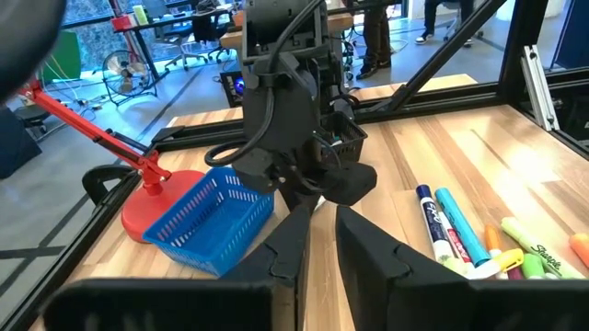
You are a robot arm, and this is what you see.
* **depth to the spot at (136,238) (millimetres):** 424
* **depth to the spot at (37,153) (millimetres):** 2869
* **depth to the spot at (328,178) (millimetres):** 308
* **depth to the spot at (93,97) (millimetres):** 3710
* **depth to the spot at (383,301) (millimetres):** 64
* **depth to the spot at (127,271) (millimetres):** 386
